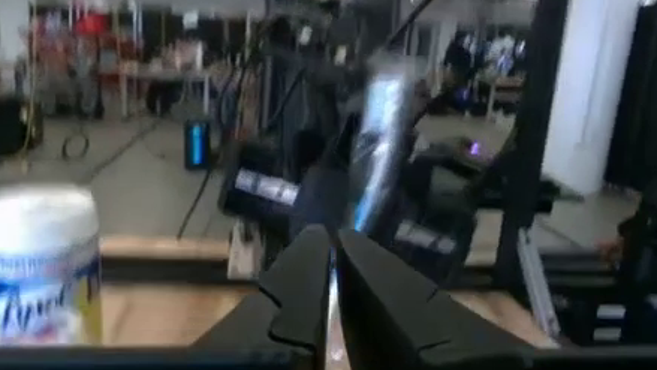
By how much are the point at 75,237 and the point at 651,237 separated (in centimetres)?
85.8

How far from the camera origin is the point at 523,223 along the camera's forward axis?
2.581ft

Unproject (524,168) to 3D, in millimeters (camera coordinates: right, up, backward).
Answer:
(291, 26, -750)

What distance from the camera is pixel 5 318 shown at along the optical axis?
41.2cm

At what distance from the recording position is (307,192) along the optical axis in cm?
35.7

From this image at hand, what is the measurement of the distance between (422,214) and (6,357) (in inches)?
14.09

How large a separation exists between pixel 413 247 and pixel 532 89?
428mm

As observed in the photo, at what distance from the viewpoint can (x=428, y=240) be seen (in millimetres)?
381

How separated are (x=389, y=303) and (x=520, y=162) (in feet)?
2.396

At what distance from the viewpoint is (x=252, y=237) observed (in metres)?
0.840

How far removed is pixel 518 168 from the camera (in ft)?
2.462

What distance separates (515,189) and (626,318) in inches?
13.19

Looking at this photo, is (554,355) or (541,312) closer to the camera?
(554,355)

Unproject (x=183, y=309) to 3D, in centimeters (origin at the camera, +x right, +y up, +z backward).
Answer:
(-20.8, -17.7, -68.5)

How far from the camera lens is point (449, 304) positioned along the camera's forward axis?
7.1 centimetres

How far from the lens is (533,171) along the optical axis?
750 mm

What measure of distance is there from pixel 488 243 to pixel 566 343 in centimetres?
24.5

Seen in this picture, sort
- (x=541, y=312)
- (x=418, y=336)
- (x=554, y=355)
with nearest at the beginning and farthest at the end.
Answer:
(x=554, y=355) → (x=418, y=336) → (x=541, y=312)

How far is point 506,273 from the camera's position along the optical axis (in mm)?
825

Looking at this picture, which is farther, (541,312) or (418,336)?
(541,312)

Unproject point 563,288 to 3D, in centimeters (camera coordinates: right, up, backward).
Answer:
(39.1, -17.2, -85.3)

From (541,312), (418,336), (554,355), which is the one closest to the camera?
(554,355)
